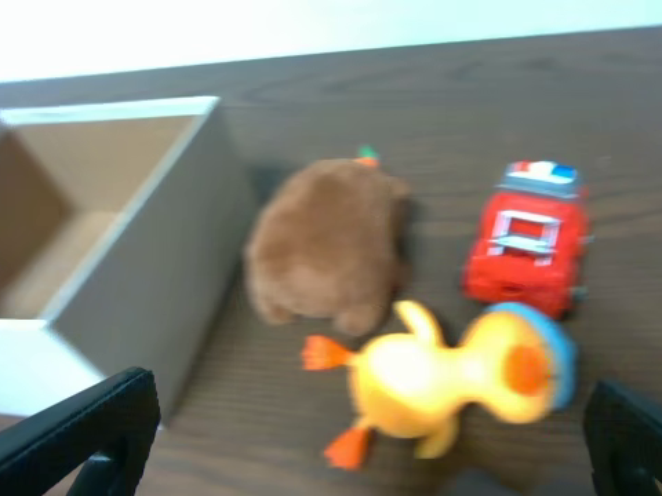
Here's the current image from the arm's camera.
Prompt: Find the depth of point (x=330, y=343). A rough figure will do.
Response: 22 cm

Prompt: Is point (x=465, y=69) or point (x=75, y=323) the nearer one?
Response: Point (x=75, y=323)

Prompt: Checking: how far is point (x=91, y=21) from my camera right now? A rough figure will do.
Response: 62 cm

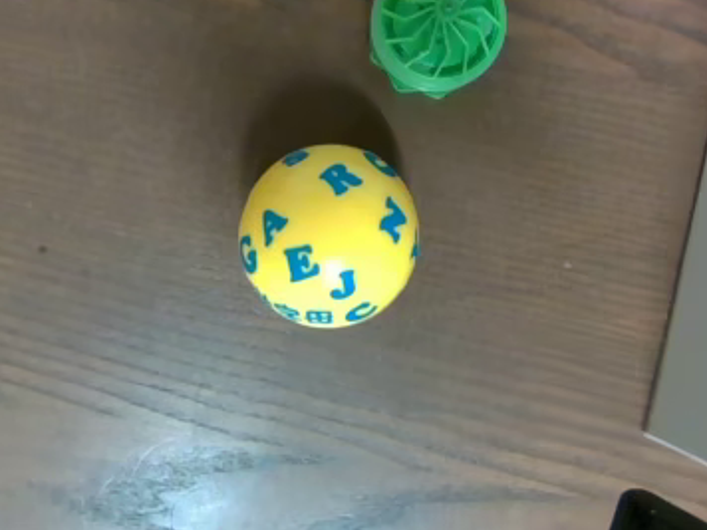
Prompt: Find the depth of point (x=102, y=221). A rough figure will do.
Response: 26 cm

Prompt: Is point (x=346, y=161) or point (x=207, y=362) the nearer one?
Response: Point (x=346, y=161)

Prompt: Checking: how far is point (x=487, y=523) from my camera right now? A rough figure will do.
Response: 28 cm

